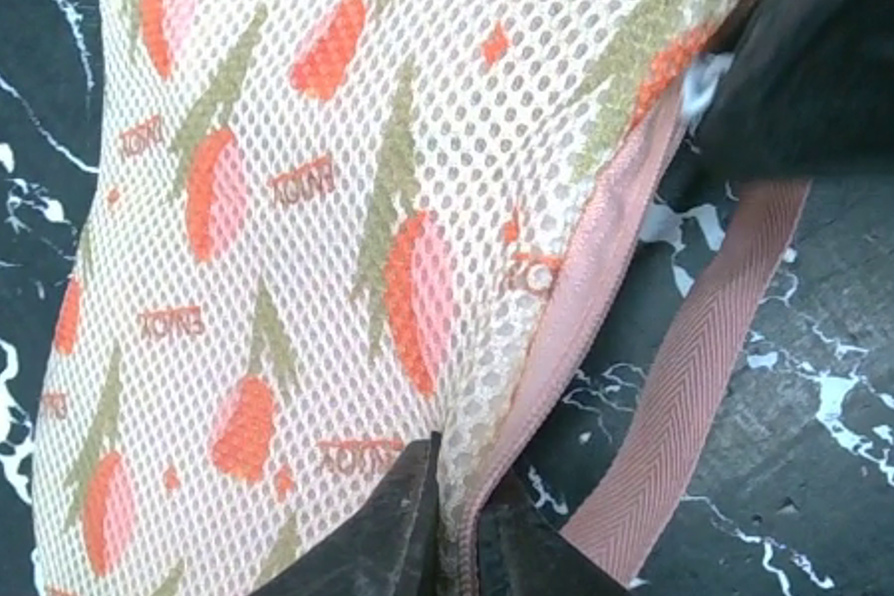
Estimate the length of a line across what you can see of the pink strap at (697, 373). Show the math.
Physical span ≈ 2.0 cm
Opposite edges: (659, 353), (726, 388)
Span in the image = sqrt((726 - 659)^2 + (388 - 353)^2) = 76 px
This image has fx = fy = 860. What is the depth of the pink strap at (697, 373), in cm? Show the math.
Distance from the camera = focal length * physical span / span in the image = 860 * 2.0 / 76 = 22.6 cm
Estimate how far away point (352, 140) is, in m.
0.163
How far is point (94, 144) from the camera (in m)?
0.243
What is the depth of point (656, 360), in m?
0.229
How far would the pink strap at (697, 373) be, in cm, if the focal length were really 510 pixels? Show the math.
Distance from the camera = focal length * physical span / span in the image = 510 * 2.0 / 76 = 13.4 cm
